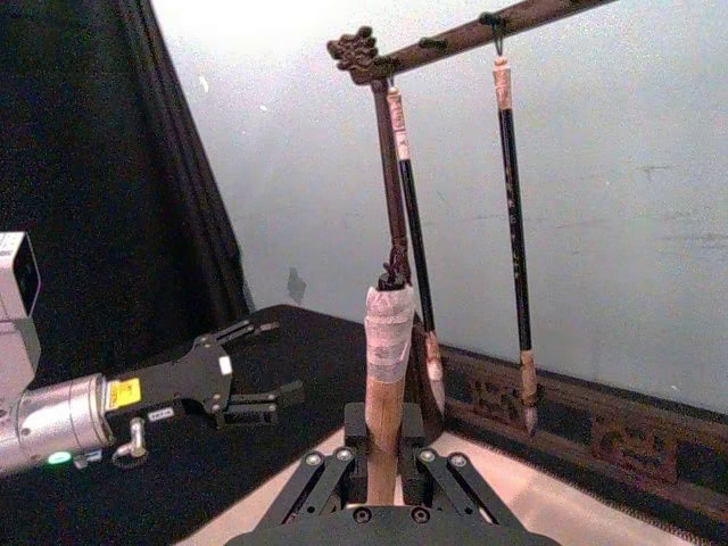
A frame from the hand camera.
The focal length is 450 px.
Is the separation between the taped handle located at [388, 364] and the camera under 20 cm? Yes
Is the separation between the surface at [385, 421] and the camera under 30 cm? Yes
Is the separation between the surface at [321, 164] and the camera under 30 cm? No
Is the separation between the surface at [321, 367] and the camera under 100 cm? Yes
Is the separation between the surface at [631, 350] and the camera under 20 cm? No
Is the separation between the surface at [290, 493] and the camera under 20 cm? Yes
